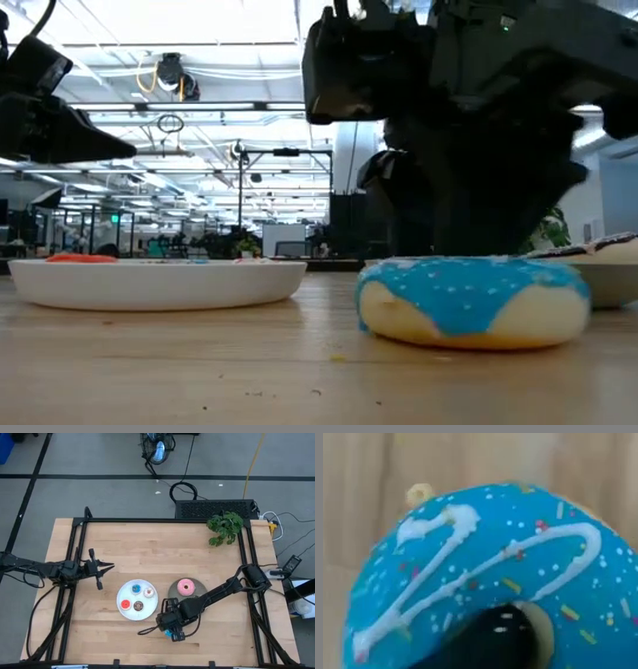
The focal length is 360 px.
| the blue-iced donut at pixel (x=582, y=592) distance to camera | 8 centimetres |
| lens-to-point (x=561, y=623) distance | 8 centimetres |
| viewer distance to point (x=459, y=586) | 9 centimetres |
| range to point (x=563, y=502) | 8 centimetres |
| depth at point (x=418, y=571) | 9 centimetres |
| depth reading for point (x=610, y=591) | 8 centimetres |
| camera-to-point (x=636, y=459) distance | 9 centimetres |
